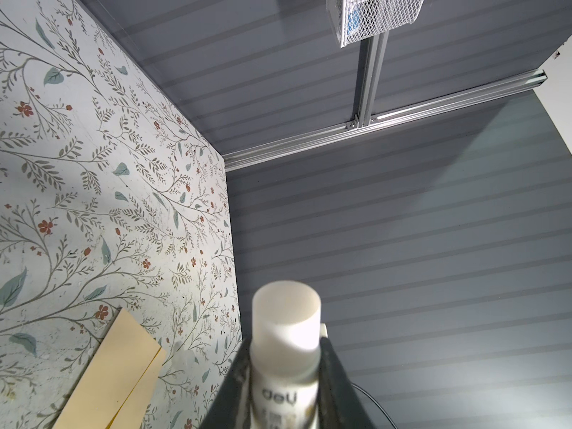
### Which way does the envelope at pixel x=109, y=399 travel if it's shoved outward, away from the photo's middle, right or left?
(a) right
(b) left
(b)

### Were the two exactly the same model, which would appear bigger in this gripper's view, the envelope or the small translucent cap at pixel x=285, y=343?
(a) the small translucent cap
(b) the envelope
(a)

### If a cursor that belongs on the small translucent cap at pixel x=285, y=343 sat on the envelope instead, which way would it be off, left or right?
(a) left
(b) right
(a)

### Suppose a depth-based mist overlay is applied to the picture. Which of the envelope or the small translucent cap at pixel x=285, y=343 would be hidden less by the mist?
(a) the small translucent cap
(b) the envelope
(a)

